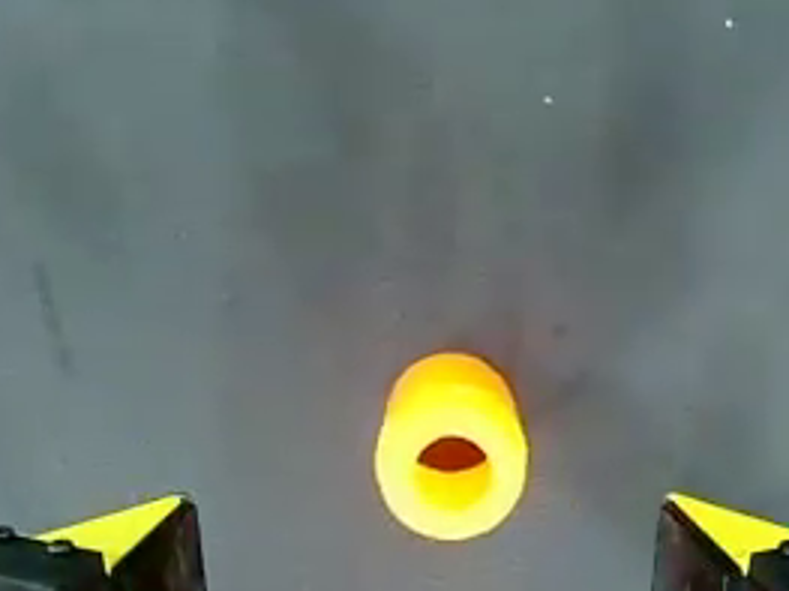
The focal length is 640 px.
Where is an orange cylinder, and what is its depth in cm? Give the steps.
Location: (448, 457)
Edge pixels: (376, 447), (526, 447)
Size in the image = 526 - 376 = 150 px
Actual size: about 2.7 cm
Distance = focal length * actual size / size in the image = 640 * 2.7 / 150 = 11.5 cm
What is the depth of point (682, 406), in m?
0.155
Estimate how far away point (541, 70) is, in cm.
15.6
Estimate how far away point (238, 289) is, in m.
0.158
